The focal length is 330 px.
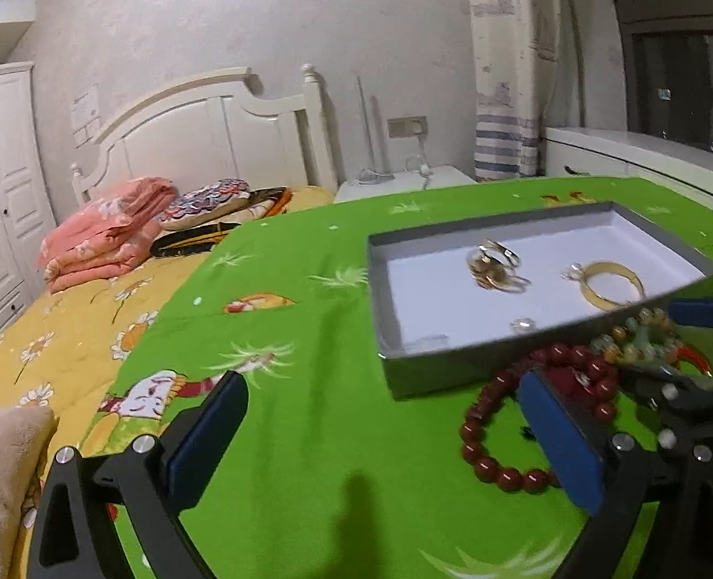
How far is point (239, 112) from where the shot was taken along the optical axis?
1.26 m

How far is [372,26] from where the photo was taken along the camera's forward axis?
1.08 meters

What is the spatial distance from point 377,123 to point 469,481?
144.2 centimetres

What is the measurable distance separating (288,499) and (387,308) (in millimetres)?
156

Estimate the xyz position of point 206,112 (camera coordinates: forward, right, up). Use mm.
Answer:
(1248, -699, 792)

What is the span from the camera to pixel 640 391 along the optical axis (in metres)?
0.11

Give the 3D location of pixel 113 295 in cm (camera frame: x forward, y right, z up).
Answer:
(88.2, -80.7, -2.7)

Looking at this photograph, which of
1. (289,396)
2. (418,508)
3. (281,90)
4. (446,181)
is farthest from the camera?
(281,90)

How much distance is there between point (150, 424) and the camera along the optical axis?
7.46 inches

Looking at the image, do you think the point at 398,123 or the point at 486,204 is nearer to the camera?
the point at 486,204

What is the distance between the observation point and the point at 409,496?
12.9cm

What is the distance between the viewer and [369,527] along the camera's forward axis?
119mm

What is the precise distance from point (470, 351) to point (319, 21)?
1.51 m

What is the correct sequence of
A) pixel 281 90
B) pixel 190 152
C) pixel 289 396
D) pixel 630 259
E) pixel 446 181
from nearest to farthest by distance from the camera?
pixel 289 396 → pixel 630 259 → pixel 446 181 → pixel 281 90 → pixel 190 152

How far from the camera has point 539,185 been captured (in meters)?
0.47

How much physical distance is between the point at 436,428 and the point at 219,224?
102.1 centimetres

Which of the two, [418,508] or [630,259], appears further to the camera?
[630,259]

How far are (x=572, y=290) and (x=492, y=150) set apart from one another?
1.03 m

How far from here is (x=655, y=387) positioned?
101 millimetres

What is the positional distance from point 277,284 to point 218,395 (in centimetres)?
23.9

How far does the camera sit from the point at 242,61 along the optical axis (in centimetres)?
116.6

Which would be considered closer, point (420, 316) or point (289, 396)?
point (289, 396)

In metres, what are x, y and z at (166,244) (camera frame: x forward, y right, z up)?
(1.073, -0.703, 0.158)
